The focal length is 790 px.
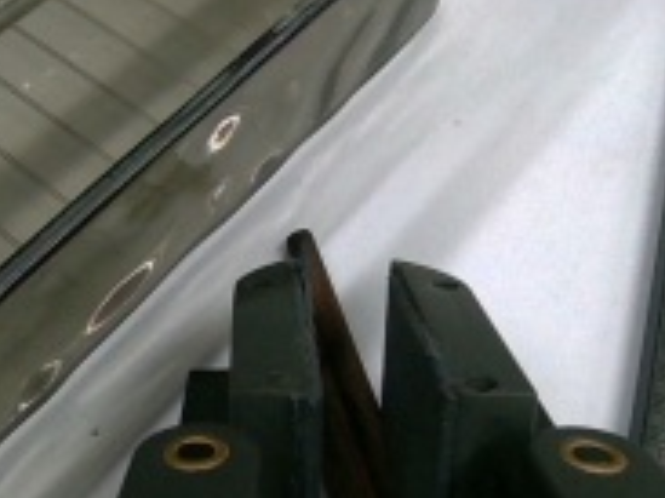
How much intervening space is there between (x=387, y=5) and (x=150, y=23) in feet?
0.148

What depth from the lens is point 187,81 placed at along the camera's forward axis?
139 millimetres

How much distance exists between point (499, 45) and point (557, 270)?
0.158 ft

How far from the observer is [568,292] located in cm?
12.6

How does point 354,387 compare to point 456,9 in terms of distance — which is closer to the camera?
point 354,387

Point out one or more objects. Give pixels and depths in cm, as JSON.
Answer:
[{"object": "wooden chopstick", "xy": [361, 445], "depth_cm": 9.3}]

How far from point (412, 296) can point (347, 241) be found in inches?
1.52

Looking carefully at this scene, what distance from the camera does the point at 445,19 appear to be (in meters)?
0.155

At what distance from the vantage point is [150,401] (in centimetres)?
11.2

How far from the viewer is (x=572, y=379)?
119 millimetres

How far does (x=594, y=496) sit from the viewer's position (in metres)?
0.064

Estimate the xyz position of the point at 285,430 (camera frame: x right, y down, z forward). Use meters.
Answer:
(-0.005, 0.017, 0.073)

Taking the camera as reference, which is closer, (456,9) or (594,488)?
(594,488)

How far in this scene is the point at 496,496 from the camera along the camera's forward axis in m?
0.074

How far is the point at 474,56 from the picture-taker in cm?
15.0

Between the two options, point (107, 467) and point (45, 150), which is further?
point (45, 150)

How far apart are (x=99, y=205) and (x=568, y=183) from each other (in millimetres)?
82

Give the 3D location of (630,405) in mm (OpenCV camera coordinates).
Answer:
(43, 23, 118)
